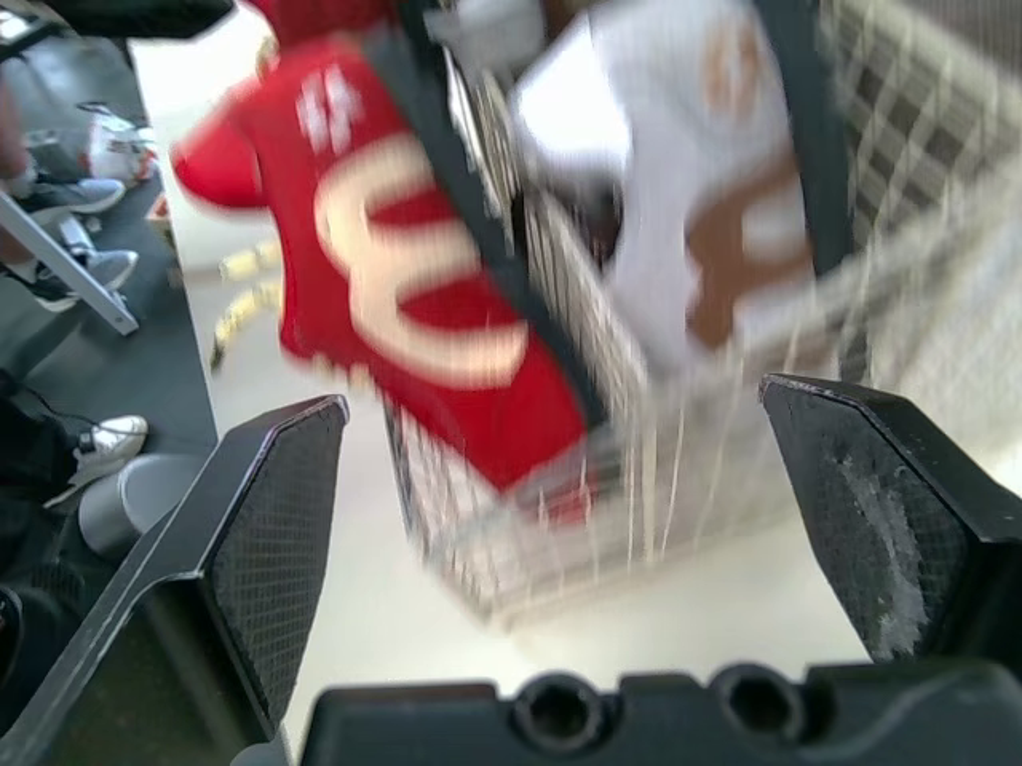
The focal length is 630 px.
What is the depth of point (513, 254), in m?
0.165
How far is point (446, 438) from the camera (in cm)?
18.5
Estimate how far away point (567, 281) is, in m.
0.167
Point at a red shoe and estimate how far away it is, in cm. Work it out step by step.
Position in the image: (406, 288)
Endpoints: (270, 73), (521, 476)
Span in pixels = sqrt((521 - 270)^2 + (476 - 73)^2) = 475 px
Real span ≈ 12.5 cm
Distance = focal length * real span / span in pixels = 630 * 12.5 / 475 = 16.6 cm
